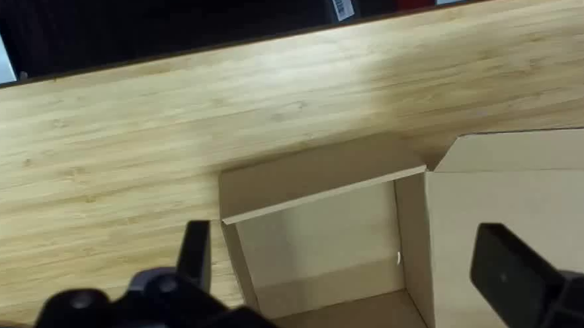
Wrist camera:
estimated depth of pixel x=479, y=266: 16.1 centimetres
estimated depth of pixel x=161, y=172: 39.2 centimetres
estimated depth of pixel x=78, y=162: 37.8 centimetres
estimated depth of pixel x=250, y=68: 36.5 centimetres
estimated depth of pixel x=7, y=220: 39.0 centimetres
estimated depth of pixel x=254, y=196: 34.9 centimetres
